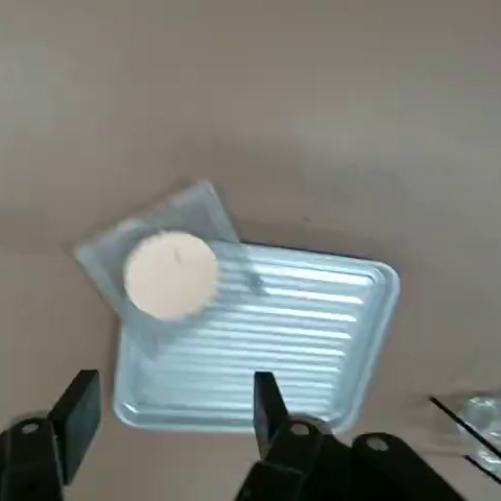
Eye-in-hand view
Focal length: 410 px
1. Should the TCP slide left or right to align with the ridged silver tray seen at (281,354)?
right
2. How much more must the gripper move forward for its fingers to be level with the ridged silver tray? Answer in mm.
247 mm
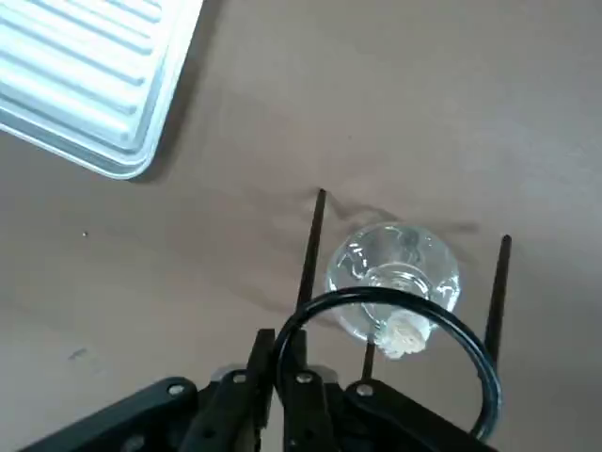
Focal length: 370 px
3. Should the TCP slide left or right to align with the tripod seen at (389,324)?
right
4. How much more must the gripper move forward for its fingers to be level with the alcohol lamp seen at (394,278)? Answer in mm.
56 mm
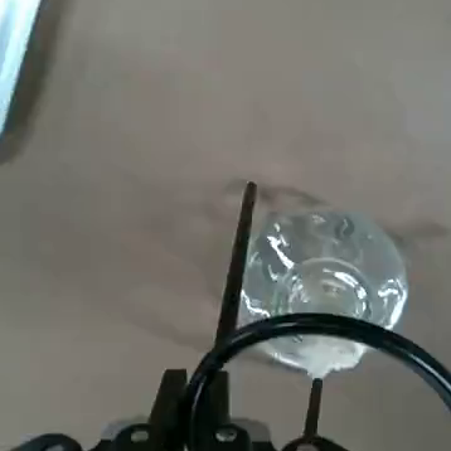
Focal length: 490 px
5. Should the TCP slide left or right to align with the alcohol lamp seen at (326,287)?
right
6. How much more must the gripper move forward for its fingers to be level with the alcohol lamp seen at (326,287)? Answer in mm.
52 mm
